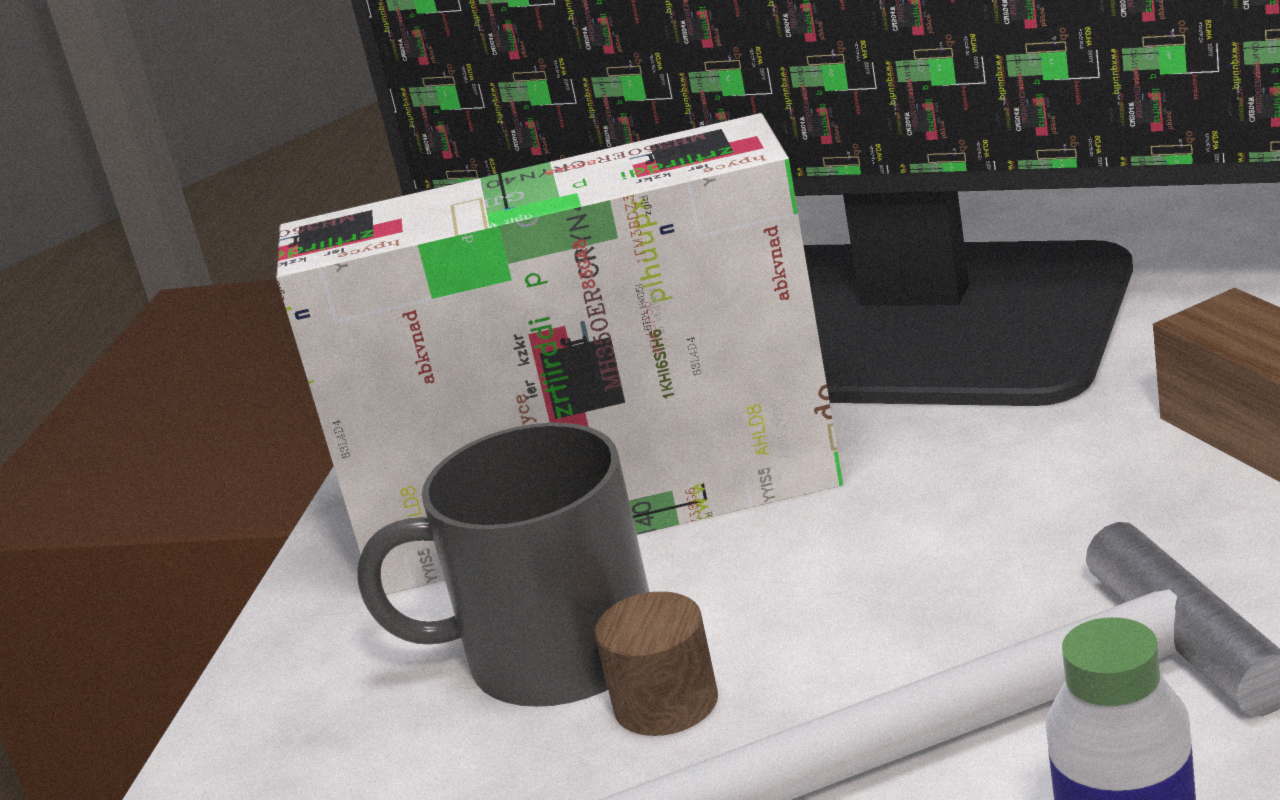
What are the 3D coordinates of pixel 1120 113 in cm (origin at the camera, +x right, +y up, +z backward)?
(23.4, 13.9, -97.7)

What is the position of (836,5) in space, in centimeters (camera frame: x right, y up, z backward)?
(9.8, 19.7, -100.1)

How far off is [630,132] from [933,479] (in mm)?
268

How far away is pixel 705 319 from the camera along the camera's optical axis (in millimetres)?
905

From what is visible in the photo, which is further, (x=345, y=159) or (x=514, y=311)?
(x=345, y=159)

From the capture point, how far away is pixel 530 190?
2.947 feet

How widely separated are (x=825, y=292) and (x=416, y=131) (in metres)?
0.247

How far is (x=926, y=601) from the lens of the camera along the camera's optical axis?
2.818ft

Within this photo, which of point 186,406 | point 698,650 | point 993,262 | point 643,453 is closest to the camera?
point 698,650

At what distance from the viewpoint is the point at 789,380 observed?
0.924 metres

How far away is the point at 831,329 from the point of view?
42.41 inches

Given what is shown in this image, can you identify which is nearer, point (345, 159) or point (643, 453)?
point (643, 453)

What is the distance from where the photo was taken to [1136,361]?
1.005 m

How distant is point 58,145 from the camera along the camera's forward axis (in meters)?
3.950

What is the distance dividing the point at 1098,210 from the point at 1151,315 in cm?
14.0

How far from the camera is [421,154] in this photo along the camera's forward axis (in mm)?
1137

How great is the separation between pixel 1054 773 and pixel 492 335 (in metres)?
0.342
